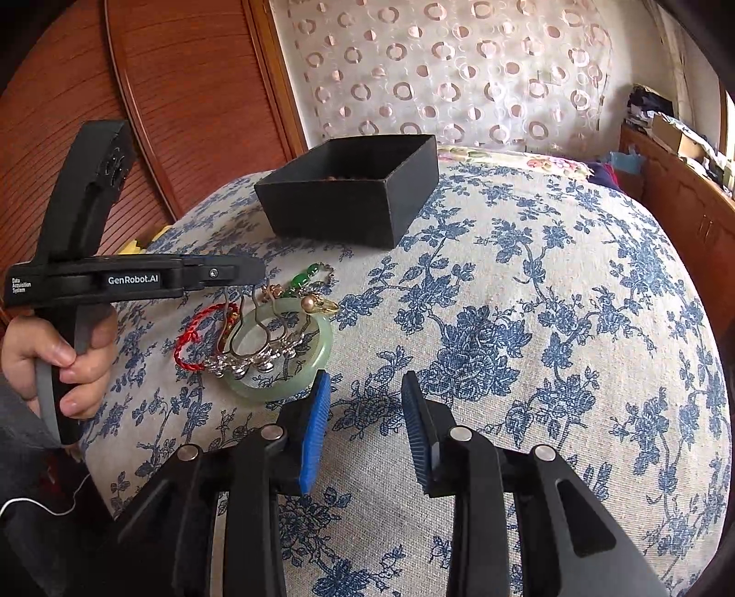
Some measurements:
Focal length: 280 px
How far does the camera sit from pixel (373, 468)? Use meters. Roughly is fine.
0.11

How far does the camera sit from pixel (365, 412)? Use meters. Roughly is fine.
0.13

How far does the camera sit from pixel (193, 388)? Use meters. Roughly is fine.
0.15

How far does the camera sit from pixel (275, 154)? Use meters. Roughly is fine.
1.18

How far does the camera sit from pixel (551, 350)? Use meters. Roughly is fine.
0.13

